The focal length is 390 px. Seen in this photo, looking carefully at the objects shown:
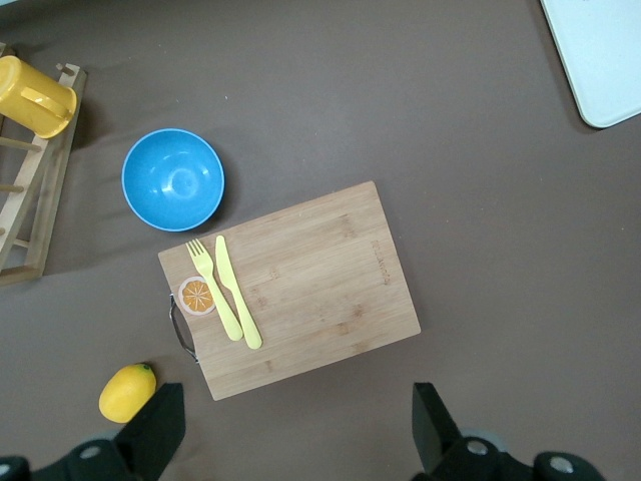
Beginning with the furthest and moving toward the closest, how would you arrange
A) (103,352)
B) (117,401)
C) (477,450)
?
(103,352), (117,401), (477,450)

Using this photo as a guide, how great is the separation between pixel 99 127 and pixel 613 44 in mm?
747

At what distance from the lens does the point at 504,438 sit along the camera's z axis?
1.983 ft

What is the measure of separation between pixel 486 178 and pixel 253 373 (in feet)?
1.466

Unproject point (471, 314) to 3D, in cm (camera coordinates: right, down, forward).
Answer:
(22.3, 10.5, 58.6)

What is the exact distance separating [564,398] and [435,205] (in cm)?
36.7

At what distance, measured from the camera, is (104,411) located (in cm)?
53.3

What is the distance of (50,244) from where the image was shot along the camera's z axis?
1.844 ft

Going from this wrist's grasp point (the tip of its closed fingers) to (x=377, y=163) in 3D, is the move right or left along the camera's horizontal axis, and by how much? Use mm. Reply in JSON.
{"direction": "right", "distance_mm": 88}

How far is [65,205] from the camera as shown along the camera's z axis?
0.558 metres

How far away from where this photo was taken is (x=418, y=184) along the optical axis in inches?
22.36

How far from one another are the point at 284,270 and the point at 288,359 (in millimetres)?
133

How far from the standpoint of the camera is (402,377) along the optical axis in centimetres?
59.2

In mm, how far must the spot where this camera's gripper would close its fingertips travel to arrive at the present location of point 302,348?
417

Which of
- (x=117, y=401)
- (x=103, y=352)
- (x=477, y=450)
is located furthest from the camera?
(x=103, y=352)

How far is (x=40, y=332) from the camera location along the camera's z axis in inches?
22.54

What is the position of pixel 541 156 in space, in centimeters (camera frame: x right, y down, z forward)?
(32.1, -13.0, 56.9)

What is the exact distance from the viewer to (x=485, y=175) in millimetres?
569

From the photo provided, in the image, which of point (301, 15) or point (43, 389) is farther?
point (43, 389)

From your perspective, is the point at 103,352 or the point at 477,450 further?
the point at 103,352

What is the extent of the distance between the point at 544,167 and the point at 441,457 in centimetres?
57.2

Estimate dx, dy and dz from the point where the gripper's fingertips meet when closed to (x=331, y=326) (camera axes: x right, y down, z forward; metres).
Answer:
(0.021, 0.057, 0.405)

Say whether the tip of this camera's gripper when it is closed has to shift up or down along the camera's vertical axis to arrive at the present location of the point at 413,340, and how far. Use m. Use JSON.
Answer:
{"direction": "down", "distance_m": 0.082}

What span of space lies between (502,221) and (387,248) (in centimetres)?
17.9

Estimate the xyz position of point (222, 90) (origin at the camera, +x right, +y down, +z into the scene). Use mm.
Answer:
(-143, -219, 550)

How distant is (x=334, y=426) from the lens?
0.596 meters
